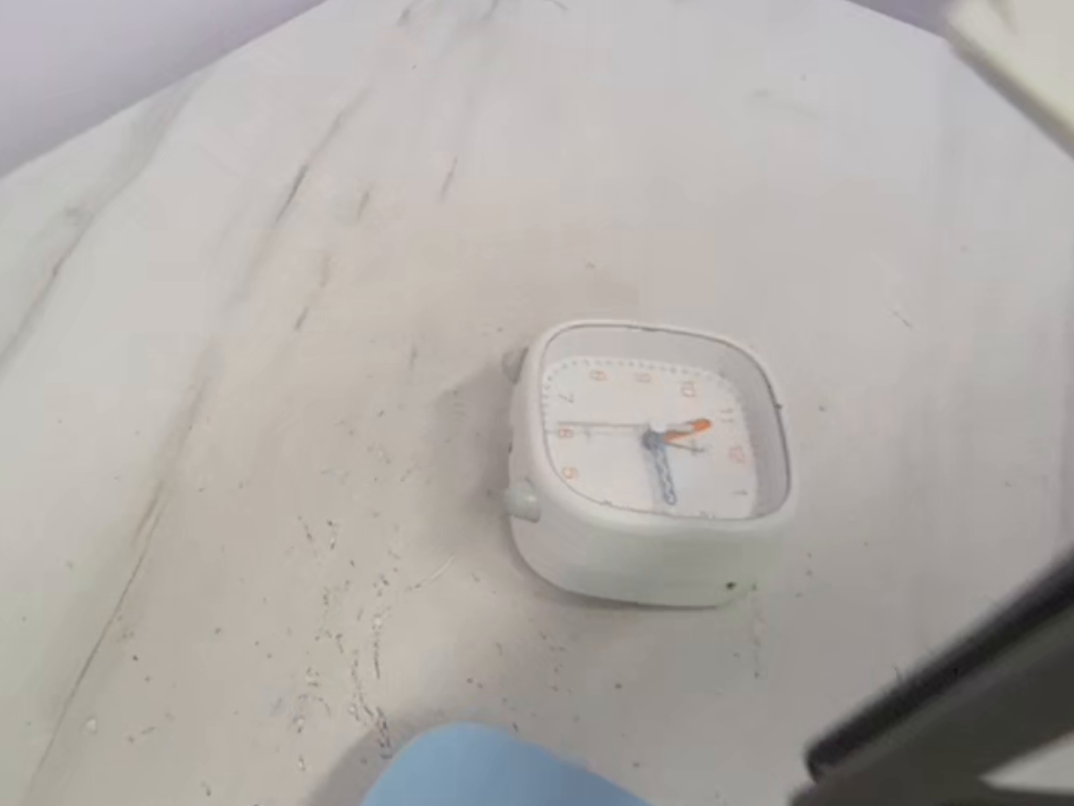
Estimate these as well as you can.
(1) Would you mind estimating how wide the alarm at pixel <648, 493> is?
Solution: Around 0.094 m.
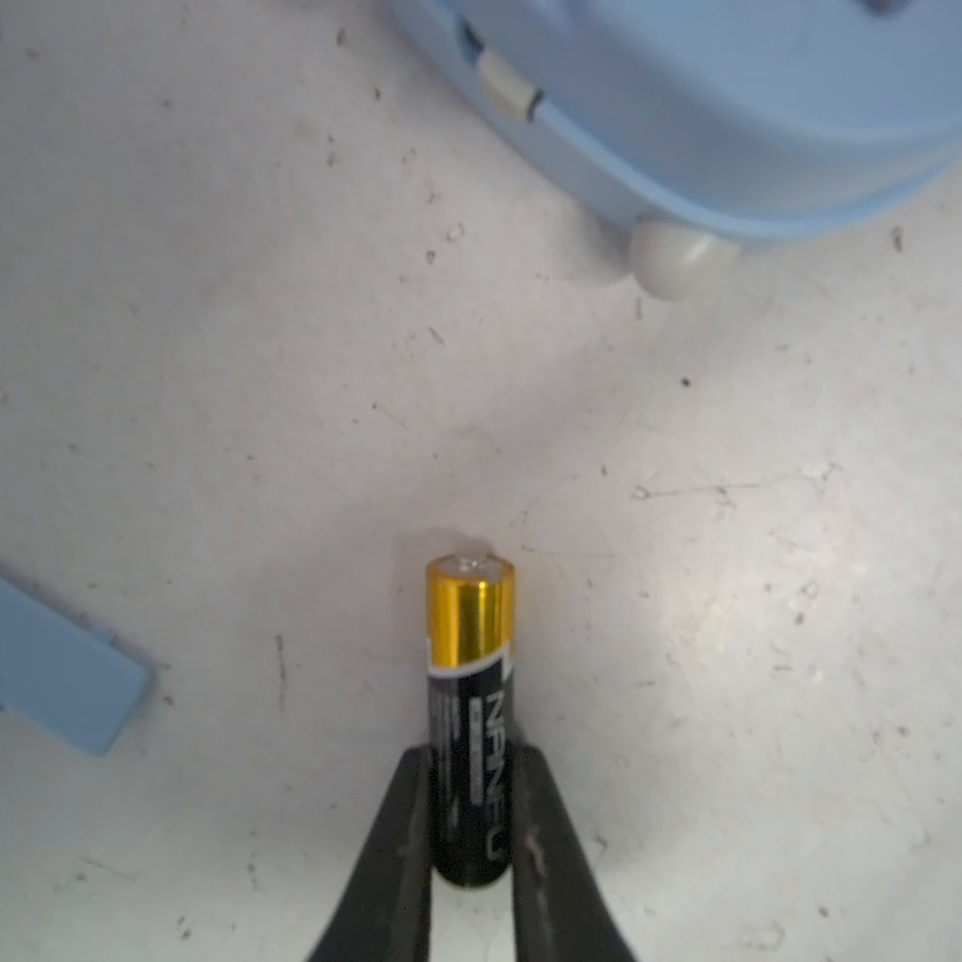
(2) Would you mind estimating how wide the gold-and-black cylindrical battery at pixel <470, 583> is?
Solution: Around 0.013 m.
